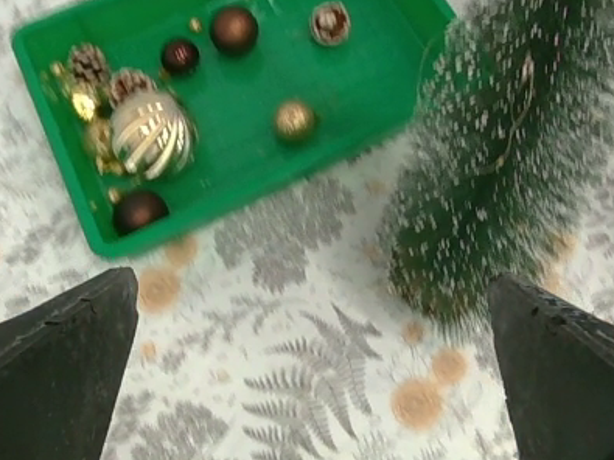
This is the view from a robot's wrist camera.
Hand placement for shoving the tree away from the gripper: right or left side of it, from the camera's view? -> left
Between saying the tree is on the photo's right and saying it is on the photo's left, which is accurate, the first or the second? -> the first
